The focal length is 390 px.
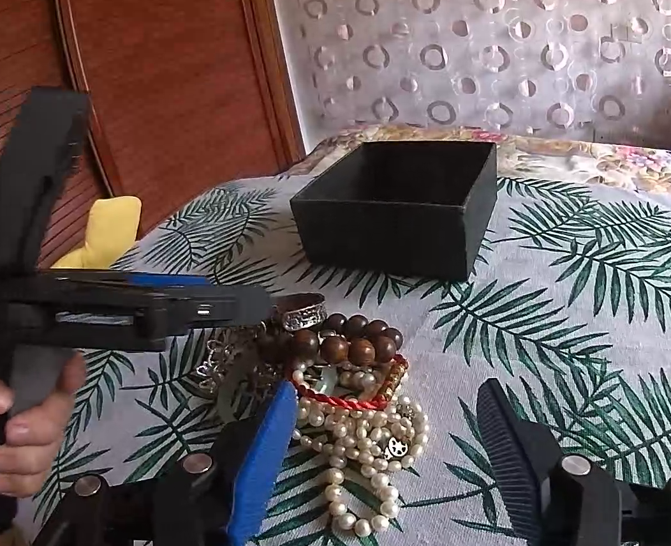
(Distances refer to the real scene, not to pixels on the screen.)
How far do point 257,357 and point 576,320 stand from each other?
0.191 meters

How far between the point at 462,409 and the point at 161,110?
1.093 m

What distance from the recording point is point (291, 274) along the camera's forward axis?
30.9cm

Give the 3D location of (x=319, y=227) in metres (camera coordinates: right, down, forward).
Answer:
(-0.012, -0.032, 0.281)

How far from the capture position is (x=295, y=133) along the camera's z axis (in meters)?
2.405

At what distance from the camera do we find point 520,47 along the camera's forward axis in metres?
1.589

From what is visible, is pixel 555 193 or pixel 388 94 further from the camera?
pixel 388 94

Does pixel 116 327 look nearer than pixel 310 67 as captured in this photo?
Yes

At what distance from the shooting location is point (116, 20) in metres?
0.743

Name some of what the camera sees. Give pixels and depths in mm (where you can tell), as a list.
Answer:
- open black box (389, 235): 255 mm
- wooden wardrobe (6, 19)
- yellow plush toy (108, 235): 628 mm
- pearl necklace (369, 434)

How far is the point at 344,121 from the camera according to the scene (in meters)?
2.287

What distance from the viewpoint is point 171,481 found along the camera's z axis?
0.227 ft

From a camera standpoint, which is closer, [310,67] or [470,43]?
[470,43]

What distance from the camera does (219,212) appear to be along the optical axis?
0.461 meters

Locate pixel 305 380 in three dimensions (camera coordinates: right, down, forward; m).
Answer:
(-0.015, 0.051, 0.185)

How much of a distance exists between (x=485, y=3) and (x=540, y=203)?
185.9 centimetres

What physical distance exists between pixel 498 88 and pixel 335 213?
196.3cm

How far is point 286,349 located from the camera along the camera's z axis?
20.2cm
